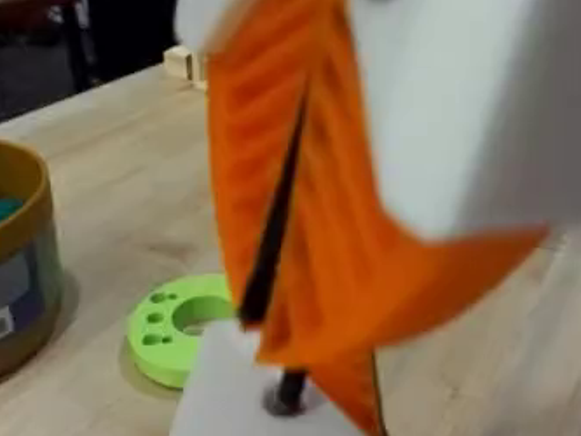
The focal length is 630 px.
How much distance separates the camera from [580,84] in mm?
76

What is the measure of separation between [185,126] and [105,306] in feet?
0.942

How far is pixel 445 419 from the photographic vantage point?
0.347m

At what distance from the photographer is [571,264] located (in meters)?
0.467

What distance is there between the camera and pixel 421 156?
3.23 inches

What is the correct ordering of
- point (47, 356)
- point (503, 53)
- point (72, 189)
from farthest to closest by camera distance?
point (72, 189), point (47, 356), point (503, 53)

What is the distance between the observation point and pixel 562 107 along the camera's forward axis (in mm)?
77

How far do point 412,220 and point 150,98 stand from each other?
27.17 inches

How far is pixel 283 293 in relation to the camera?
0.129 metres

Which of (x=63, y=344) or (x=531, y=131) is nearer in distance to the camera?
(x=531, y=131)

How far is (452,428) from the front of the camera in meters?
0.342

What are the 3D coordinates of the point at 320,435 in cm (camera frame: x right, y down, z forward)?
(0.6, 4.0, 11.6)

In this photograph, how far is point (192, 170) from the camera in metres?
0.596

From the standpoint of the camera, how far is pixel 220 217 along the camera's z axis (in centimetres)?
15.2

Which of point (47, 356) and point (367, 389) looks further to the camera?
point (47, 356)

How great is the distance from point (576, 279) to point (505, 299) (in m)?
0.064

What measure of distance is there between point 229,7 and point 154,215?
16.08 inches

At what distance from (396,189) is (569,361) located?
35.0 centimetres

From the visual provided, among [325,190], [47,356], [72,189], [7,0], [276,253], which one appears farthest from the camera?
[7,0]

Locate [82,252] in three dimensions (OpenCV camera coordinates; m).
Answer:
(-0.150, 0.025, 0.488)

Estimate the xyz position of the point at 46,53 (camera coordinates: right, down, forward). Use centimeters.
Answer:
(-123.6, -84.2, 345.3)

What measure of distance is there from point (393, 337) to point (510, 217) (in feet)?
0.116

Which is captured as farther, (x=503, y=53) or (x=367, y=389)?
(x=367, y=389)
